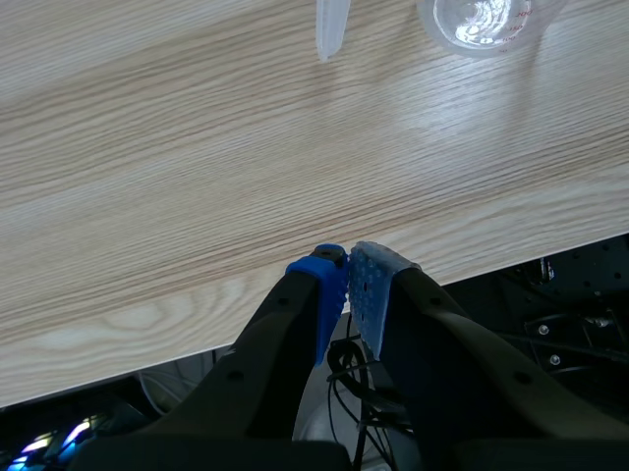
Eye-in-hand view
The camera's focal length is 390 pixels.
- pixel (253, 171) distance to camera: 22.8 centimetres
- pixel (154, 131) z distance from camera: 24.3 centimetres
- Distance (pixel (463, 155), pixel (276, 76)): 12.1 centimetres
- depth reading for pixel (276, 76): 23.6 centimetres
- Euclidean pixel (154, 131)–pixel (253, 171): 7.2 centimetres
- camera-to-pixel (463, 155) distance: 21.1 centimetres
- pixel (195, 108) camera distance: 24.1 centimetres
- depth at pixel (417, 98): 22.0 centimetres
